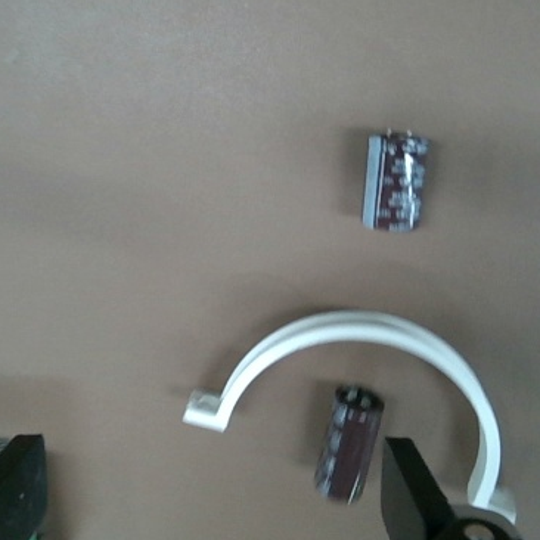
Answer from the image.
Measure the width of the dark electrolytic capacitor at (341, 466) from the image. Report lengths in cm. Return JSON.
Answer: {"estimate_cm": 2.7}
I need the length of the dark electrolytic capacitor at (341, 466). Report lengths in cm. Return JSON.
Answer: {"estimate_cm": 6.7}
From where this photo was taken, how far away is the dark electrolytic capacitor at (341, 466) (cm)? Return JSON.
Answer: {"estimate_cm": 32.7}
